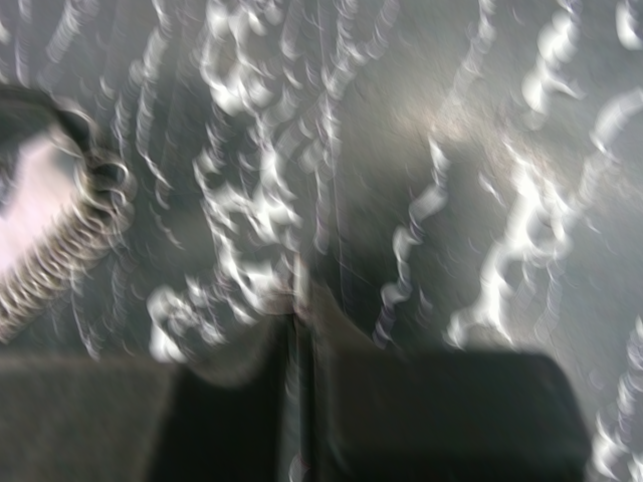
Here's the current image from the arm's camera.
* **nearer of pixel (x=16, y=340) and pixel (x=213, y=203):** pixel (x=213, y=203)
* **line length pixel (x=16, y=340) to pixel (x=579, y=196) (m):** 0.30
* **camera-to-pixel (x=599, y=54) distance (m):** 0.13
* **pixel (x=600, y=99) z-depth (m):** 0.13
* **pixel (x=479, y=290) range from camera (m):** 0.15
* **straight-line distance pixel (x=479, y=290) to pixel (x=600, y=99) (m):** 0.08
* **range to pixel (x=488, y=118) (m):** 0.14
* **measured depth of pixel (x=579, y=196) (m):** 0.14
